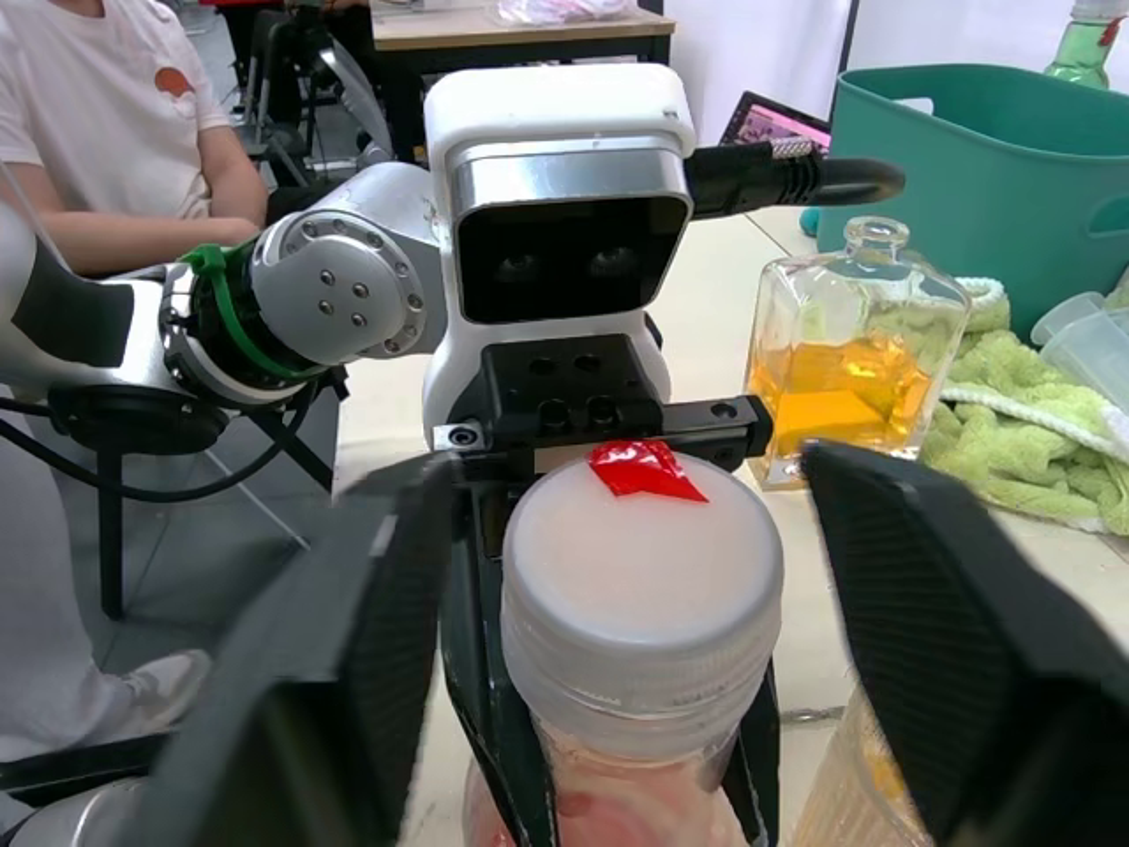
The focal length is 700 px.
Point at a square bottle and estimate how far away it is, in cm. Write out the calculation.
Position in the image: (856, 344)
Edges: (749, 340), (946, 372)
Span in the image = √((946 − 749)² + (372 − 340)²) = 200 px
Actual span ≈ 10.0 cm
Depth = focal length × actual span / span in the image = 700 × 10.0 / 200 = 35.0 cm
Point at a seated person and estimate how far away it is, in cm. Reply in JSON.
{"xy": [106, 106], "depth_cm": 93.7}
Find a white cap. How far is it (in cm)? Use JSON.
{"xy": [643, 539], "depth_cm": 9.7}
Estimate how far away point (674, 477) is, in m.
0.10
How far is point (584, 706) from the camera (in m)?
0.09
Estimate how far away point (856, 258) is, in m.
0.34
